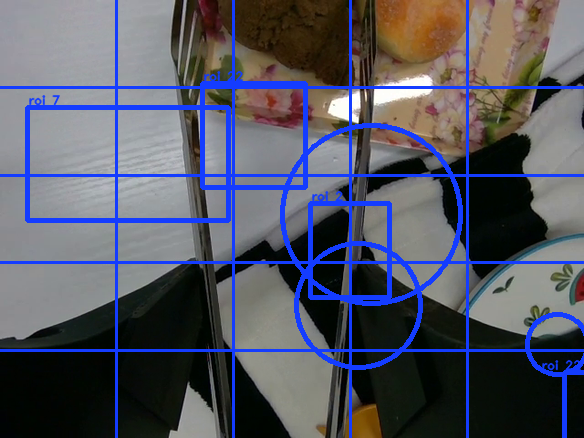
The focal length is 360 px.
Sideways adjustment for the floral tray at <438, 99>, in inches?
right by 3.9 inches
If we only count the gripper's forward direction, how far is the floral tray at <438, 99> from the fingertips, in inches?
4.9 inches
